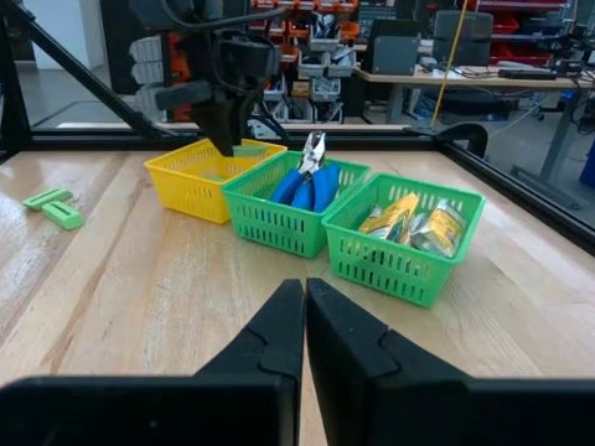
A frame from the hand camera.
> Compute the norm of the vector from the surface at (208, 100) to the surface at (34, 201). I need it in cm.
24.1
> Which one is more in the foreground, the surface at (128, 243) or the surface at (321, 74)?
surface at (128, 243)
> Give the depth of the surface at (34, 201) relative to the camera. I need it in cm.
45.2
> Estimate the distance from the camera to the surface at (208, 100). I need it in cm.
44.8
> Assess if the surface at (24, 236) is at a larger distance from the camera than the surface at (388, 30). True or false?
False
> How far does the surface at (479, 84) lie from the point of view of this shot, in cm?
225.6
